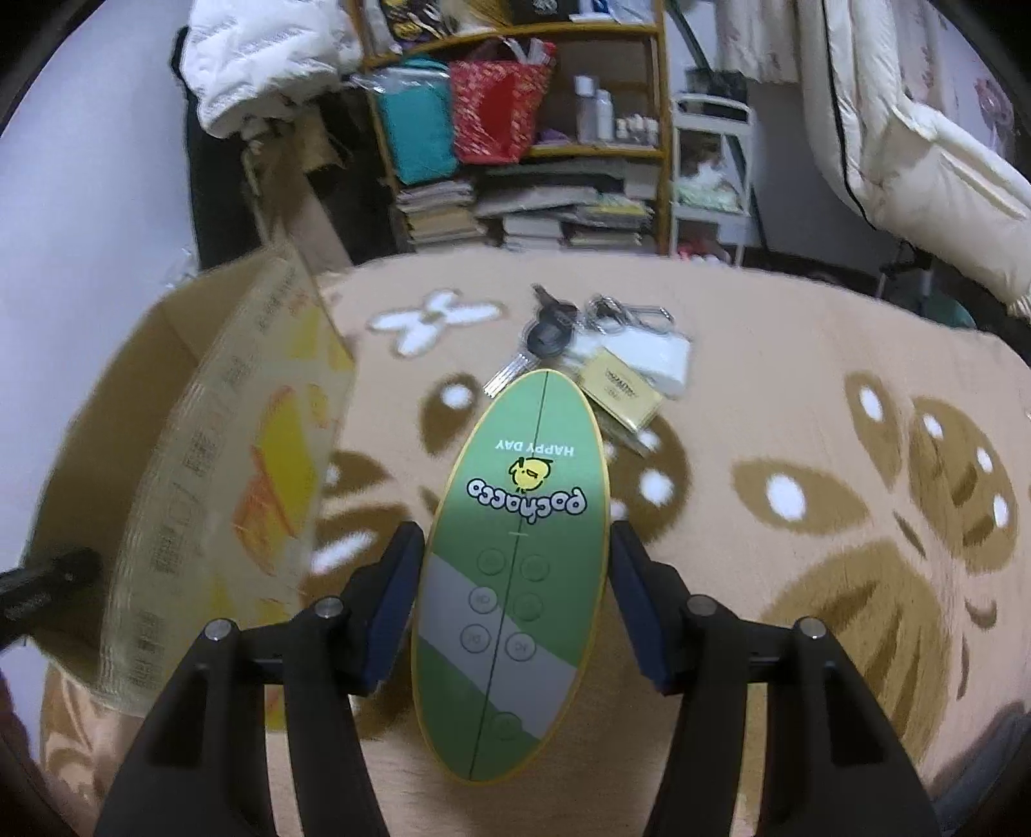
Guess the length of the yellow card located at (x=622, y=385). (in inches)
2.0 inches
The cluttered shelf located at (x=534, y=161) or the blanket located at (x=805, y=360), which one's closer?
the blanket
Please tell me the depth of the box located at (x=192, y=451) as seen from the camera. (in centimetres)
10.4 centimetres
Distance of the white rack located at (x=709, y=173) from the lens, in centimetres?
72.4 centimetres
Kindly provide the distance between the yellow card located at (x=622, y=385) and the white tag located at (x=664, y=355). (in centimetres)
4.0 centimetres
